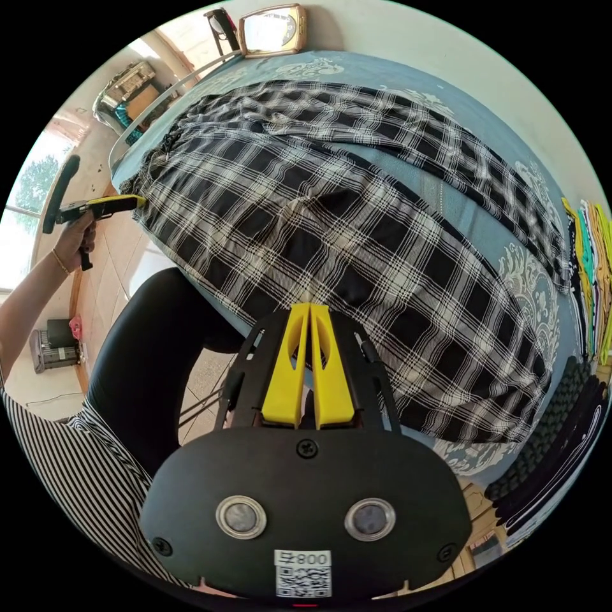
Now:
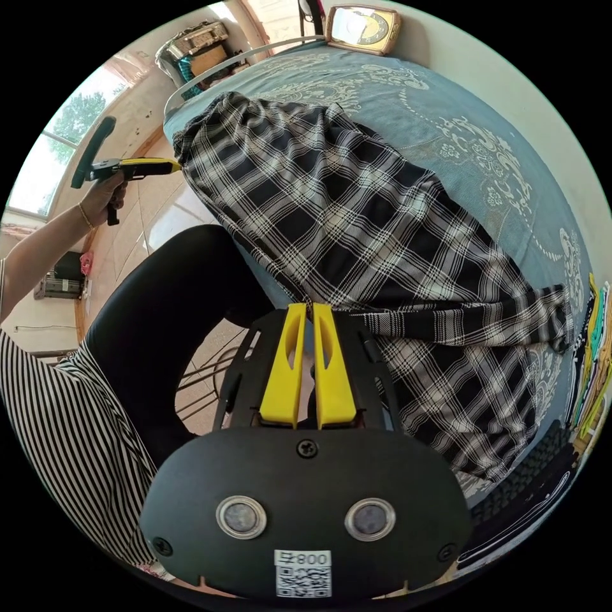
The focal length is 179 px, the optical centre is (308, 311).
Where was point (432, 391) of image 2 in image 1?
[405, 371]
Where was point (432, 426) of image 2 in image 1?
[419, 407]
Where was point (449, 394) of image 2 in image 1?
[428, 369]
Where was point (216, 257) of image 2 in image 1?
[171, 295]
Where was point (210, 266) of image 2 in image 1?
[168, 304]
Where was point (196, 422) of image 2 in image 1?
hidden
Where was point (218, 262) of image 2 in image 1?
[174, 299]
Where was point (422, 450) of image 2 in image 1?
on the gripper
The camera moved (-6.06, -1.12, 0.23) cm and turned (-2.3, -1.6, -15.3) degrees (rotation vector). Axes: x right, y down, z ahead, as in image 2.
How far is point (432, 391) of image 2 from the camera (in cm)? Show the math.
Same point in image 1: (405, 371)
Lens distortion: too large to triangulate
Depth: about 18.2 cm
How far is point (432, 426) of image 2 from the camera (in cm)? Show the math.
Same point in image 1: (419, 407)
Lens distortion: too large to triangulate
Depth: about 17.7 cm
